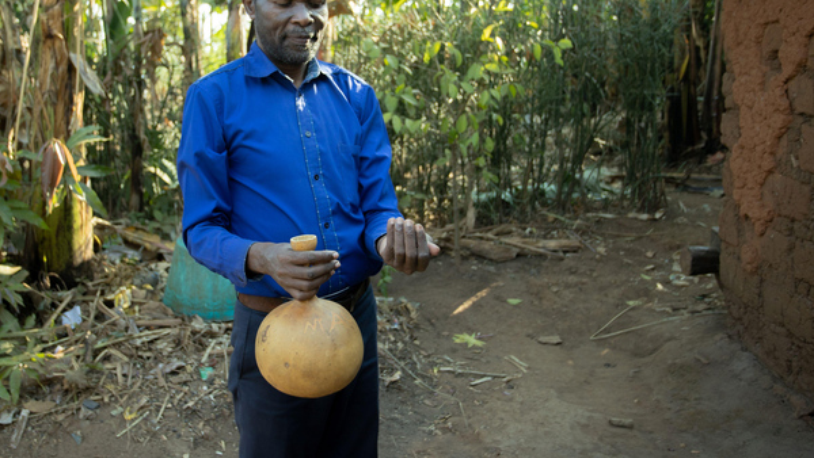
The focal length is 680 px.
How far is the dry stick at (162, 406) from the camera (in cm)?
366.7
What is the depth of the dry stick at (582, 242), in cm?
622.7
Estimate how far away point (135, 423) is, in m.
3.533
